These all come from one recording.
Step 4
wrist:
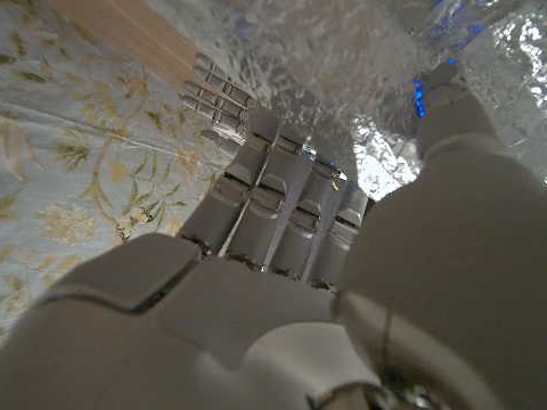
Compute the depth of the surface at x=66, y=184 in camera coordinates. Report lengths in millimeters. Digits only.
509
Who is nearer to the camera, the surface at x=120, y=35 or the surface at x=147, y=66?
surface at x=120, y=35
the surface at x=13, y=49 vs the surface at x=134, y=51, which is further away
surface at x=134, y=51
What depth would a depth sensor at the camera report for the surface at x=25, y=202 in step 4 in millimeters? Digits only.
466
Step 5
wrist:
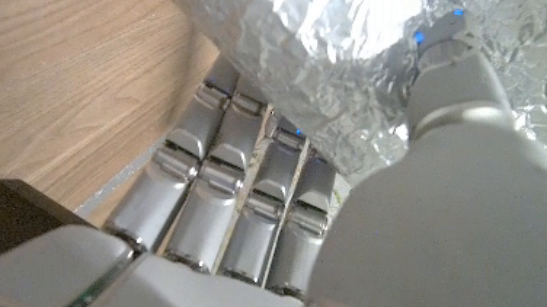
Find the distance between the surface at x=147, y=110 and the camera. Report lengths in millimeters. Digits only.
415
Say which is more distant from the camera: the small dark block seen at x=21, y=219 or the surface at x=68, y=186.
surface at x=68, y=186
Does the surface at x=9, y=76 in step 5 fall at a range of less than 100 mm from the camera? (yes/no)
No
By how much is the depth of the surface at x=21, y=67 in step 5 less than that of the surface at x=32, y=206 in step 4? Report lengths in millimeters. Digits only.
224
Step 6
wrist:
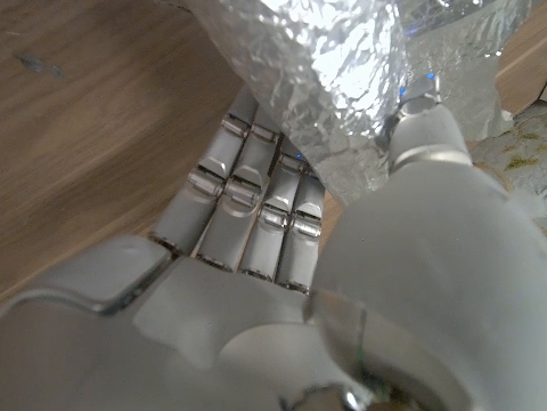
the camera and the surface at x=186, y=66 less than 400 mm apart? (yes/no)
Yes
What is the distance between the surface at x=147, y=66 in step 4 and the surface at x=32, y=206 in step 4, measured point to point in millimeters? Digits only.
357
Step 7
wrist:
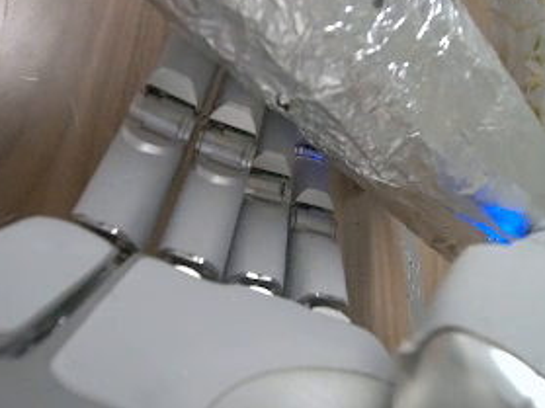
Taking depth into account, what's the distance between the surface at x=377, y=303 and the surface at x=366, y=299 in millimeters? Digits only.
11
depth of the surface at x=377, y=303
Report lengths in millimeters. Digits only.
311
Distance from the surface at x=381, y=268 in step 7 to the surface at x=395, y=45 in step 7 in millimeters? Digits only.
260
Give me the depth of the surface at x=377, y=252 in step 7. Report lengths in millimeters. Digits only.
329
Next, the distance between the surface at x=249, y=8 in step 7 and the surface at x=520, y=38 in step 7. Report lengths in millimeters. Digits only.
638
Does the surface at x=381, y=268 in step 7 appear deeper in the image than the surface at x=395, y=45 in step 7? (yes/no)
Yes
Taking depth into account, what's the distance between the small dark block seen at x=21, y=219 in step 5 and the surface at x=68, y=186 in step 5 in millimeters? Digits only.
88
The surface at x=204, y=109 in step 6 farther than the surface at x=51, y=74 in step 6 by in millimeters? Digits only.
67
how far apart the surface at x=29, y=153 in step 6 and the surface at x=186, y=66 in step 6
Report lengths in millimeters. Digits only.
138
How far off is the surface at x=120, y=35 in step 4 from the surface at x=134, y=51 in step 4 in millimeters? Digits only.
61
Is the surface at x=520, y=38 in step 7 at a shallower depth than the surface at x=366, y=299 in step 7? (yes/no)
No
